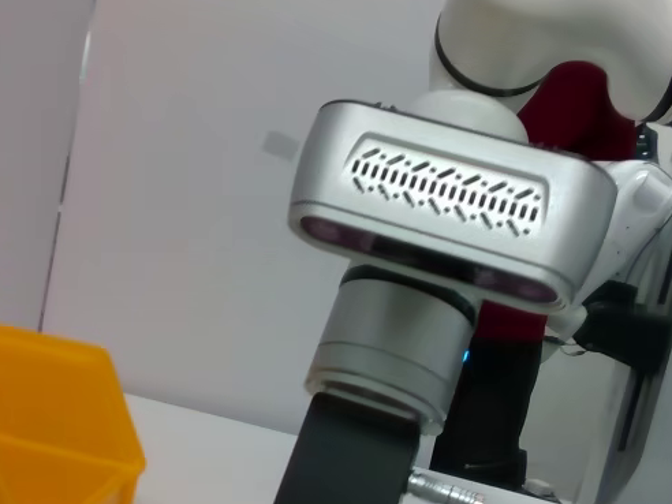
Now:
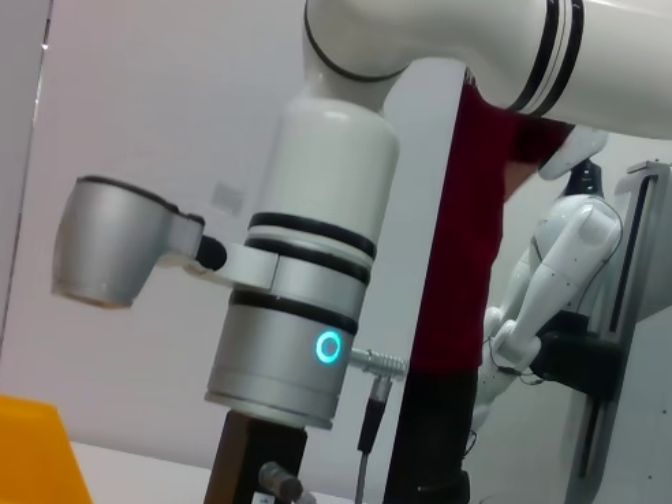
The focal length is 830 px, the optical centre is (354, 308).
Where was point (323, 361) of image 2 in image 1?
moved
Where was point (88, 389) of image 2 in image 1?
[133, 339]
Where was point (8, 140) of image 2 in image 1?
[58, 79]
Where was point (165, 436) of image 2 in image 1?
[210, 389]
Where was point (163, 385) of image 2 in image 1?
[208, 338]
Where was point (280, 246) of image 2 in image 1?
moved
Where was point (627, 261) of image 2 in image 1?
out of view
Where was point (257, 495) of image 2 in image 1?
moved
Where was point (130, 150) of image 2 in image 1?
[181, 94]
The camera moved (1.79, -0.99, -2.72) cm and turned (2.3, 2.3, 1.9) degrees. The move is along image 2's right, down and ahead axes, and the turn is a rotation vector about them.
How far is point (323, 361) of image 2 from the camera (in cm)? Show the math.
In image 1: it moved, so can't triangulate
Depth by eye ≈ 40.8 cm
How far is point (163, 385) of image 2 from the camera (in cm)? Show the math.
In image 1: (208, 338)
Lens distortion: small
Corrected for the turn = (208, 338) rotated by (-2.3, -2.3, -1.9) degrees = (175, 377)
Disparity in x = 175 − 163 = 12 px
Pixels from centre = 175 − 354 = -179 px
Depth = (focal length × move right − pixels from centre × move ahead) / disparity = (830 × 1.79 − (-179) × (-2.72)) / 12 = (1485.7 − 486.88) / 12 = 998.82 / 12 = 83.2 cm
